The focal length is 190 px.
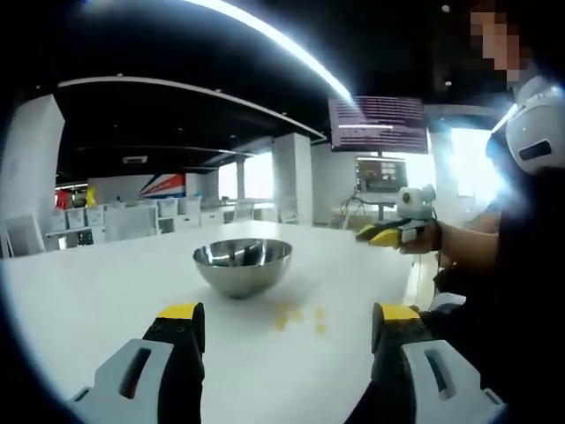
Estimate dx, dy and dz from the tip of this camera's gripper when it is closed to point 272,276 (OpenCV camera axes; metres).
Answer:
(-0.023, 0.049, 0.173)

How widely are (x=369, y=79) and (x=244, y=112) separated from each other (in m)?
2.487

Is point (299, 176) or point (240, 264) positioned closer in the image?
point (240, 264)

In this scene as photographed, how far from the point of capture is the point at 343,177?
4.719m

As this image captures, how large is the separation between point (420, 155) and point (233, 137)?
4.709 m

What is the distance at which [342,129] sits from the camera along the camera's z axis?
94.9 cm

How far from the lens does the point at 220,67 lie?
191.8 cm

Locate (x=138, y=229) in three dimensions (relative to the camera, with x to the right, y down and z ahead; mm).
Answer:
(-1776, 158, 1687)

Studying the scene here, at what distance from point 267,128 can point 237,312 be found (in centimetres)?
462.9

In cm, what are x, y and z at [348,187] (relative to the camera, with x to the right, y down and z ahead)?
(157.2, -73.6, 468.8)

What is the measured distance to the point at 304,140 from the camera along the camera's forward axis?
4691mm

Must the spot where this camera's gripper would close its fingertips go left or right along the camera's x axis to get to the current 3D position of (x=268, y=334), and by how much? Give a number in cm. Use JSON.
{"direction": "left", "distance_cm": 2.5}

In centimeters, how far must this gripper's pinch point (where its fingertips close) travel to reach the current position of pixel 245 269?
15.9

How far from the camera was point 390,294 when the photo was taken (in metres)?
0.301

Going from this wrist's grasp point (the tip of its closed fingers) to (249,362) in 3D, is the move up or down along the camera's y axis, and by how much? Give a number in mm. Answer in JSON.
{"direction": "down", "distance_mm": 125}

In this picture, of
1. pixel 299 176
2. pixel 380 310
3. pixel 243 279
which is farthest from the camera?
pixel 299 176

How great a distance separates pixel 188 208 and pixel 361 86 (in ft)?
10.745

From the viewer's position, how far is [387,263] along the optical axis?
458 mm

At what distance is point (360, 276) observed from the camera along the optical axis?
406 mm

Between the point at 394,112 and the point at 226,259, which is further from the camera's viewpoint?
the point at 394,112

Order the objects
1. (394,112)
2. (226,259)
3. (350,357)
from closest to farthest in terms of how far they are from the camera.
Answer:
(350,357), (226,259), (394,112)

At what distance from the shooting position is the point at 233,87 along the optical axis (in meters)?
2.462

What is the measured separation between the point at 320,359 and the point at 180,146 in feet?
18.709

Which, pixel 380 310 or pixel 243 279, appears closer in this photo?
pixel 380 310

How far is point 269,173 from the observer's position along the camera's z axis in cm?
522.2

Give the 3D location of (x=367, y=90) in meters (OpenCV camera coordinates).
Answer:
(1.352, -2.129, 2.445)

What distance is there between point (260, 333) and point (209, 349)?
78 millimetres
